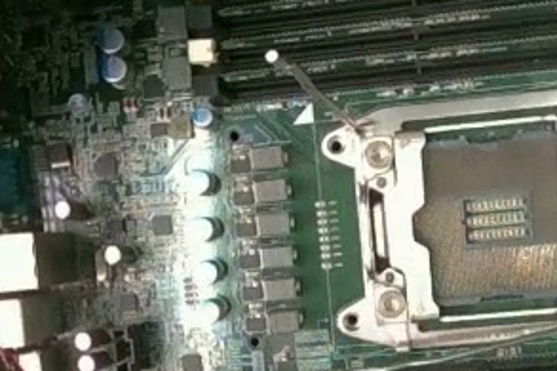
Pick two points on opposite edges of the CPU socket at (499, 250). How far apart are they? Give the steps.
Actual size ≈ 7.4 cm
Opposite edges: (485, 98), (508, 336)
Apparent size = √((508 − 485)² + (336 − 98)²) = 239 px
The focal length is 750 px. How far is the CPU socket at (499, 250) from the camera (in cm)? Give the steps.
Depth = focal length × actual size / apparent size = 750 × 7.4 / 239 = 23.2 cm
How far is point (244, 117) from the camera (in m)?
0.24
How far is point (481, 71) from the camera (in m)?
0.23
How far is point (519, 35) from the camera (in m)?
0.22
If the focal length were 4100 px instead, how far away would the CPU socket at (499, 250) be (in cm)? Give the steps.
Depth = focal length × actual size / apparent size = 4100 × 7.4 / 239 = 126.9 cm
